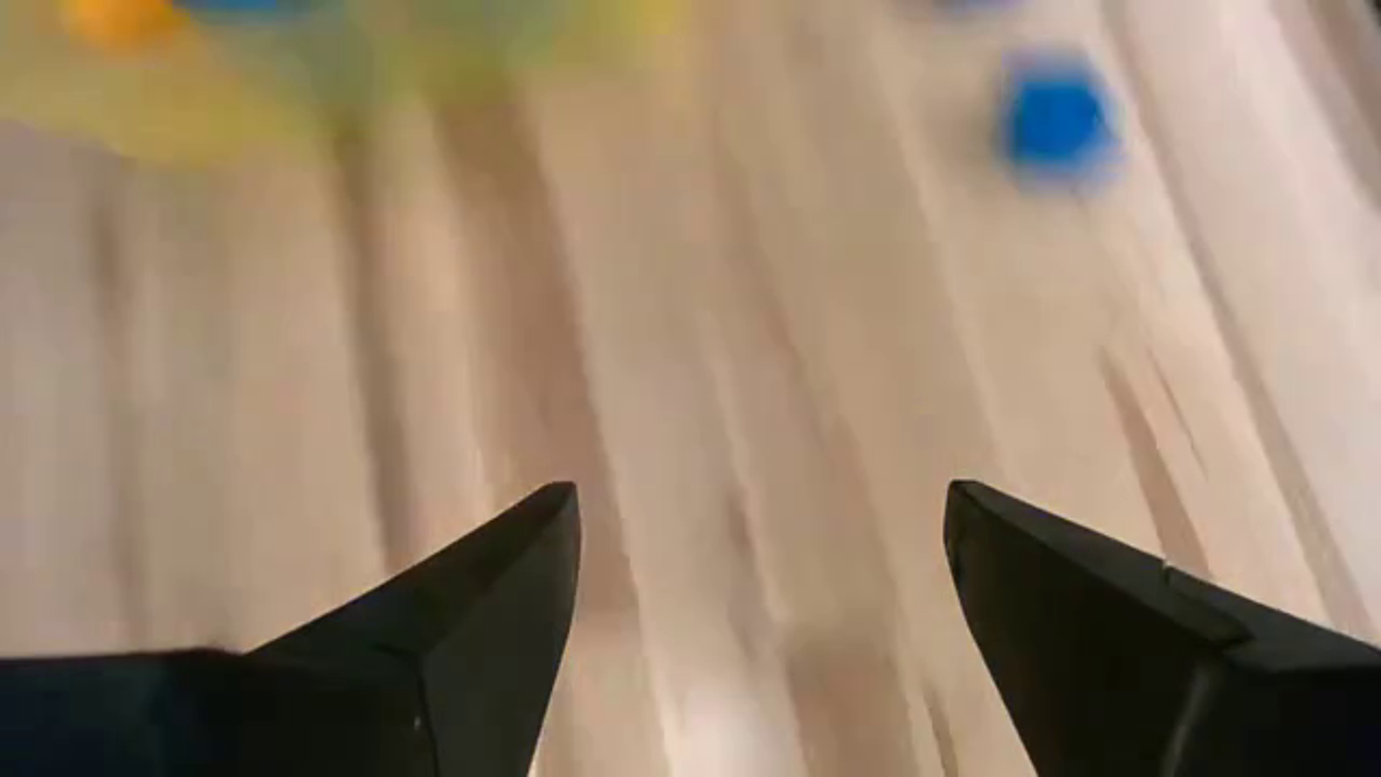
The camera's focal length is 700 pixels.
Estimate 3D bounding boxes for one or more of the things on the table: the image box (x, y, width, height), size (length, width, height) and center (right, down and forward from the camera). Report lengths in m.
blue cube: [1003, 54, 115, 125], [0.053, 0.038, 0.021], [0.134, -0.106, 0.255] m

